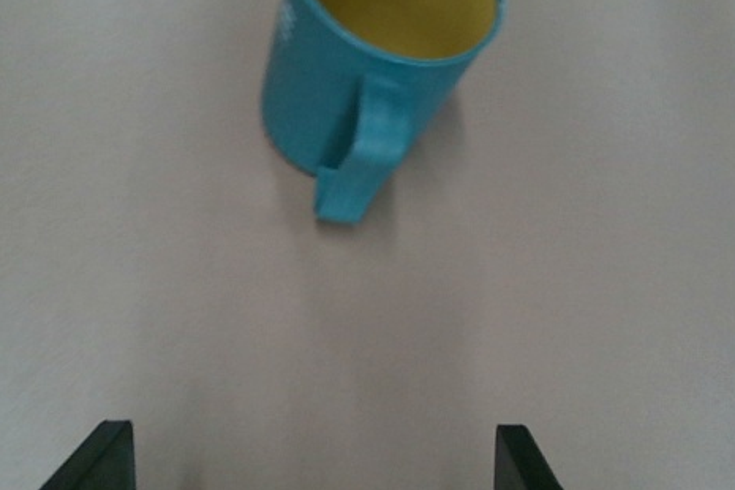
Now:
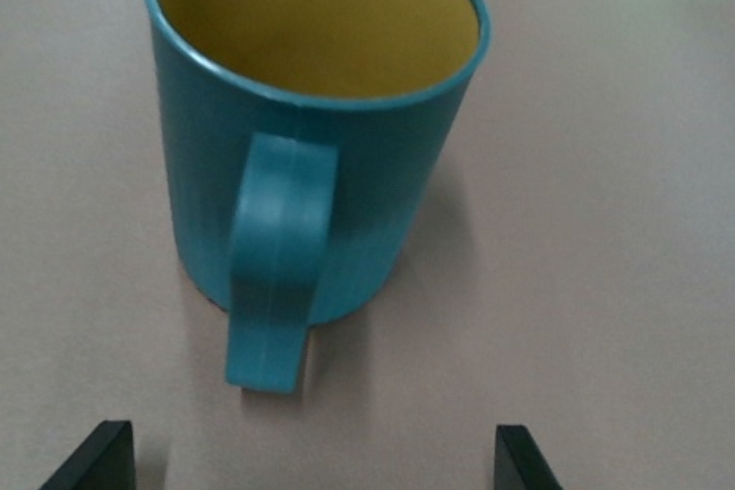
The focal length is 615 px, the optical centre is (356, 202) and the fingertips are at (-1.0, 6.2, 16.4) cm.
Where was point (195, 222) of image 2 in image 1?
[299, 119]
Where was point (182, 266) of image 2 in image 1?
[267, 132]
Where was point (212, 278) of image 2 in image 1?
[298, 148]
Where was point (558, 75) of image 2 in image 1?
out of view
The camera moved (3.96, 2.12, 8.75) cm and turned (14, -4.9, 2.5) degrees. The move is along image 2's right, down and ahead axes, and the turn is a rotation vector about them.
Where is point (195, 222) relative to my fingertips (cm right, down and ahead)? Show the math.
In image 1: (299, 119)
Lens distortion: small
With the camera's turn undone = (299, 119) rotated by (-14, 4.9, -2.5) degrees = (352, 272)
Parallax in x = 352 - 195 = 157 px
Pixels from centre = 352 - 356 = -4 px
Depth = (focal length * move right - pixels from centre * move ahead) / parallax = (615 * 3.96 - (-4) * 8.75) / 157 = (2435.4 - (-35)) / 157 = 2470.4 / 157 = 15.7 cm
Right of the camera = (x - centre x) * depth / focal length = (195 - 356) * 15.7 / 615 = -4.1 cm
Down from the camera = (y - centre y) * depth / focal length = (222 - 202) * 15.7 / 615 = 0.5 cm
From the fingertips = (right, down, depth) - fingertips = (-4.1, 0.5, 15.7) - (-1.0, 6.2, 16.4) = (-3.1, -5.7, -0.7) cm
If I closed now, would that point be between the fingertips? no
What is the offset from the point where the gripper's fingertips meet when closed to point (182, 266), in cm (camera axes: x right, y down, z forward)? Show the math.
In image 1: (267, 132)
Lens distortion: small
With the camera's turn undone = (267, 132) rotated by (-14, 4.9, -2.5) degrees = (321, 286)
Parallax in x = 321 - 182 = 139 px
Pixels from centre = 321 - 356 = -35 px
Depth = (focal length * move right - pixels from centre * move ahead) / parallax = (615 * 3.96 - (-35) * 8.75) / 139 = (2435.4 - (-306.25)) / 139 = 2741.65 / 139 = 19.7 cm
Right of the camera = (x - centre x) * depth / focal length = (182 - 356) * 19.7 / 615 = -5.6 cm
Down from the camera = (y - centre y) * depth / focal length = (266 - 202) * 19.7 / 615 = 2.1 cm
From the fingertips = (right, down, depth) - fingertips = (-5.6, 2.1, 19.7) - (-1.0, 6.2, 16.4) = (-4.6, -4.1, 3.3) cm
If I closed now, would that point be between the fingertips? no
